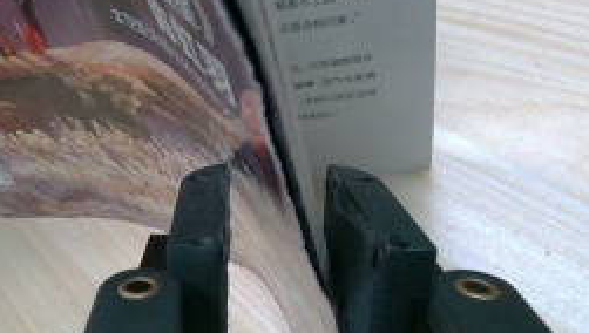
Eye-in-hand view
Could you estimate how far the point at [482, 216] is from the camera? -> around 0.173 m
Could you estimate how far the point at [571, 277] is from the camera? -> around 0.156 m
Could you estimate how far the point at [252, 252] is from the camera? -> around 0.158 m
